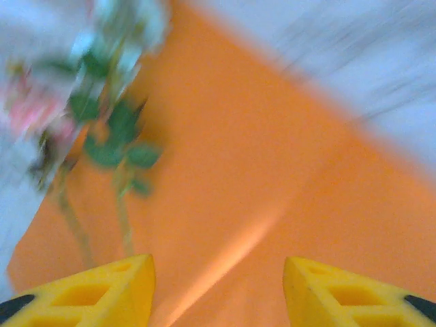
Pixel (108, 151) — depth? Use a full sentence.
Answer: Along the camera's viewing axis, pixel (108, 151) is 28.4 cm out.
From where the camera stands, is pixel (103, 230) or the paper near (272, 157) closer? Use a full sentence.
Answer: For pixel (103, 230) versus the paper near (272, 157), closer to the camera is the paper near (272, 157).
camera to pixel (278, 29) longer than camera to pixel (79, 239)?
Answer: No.
